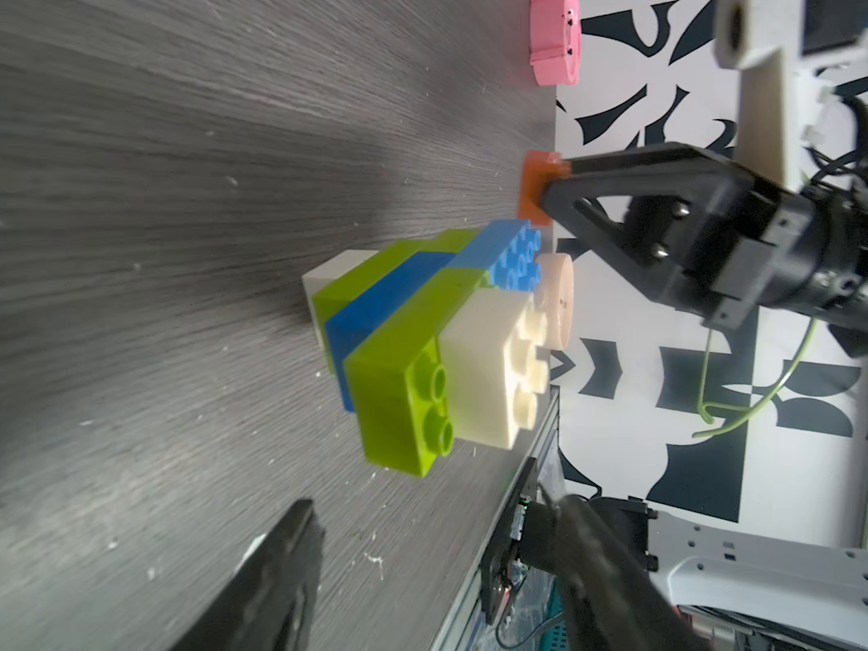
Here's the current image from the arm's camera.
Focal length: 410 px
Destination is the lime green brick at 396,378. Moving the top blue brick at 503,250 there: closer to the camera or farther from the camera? Closer
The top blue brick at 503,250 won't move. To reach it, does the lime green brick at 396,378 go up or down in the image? Up
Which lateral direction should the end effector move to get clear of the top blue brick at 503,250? Left
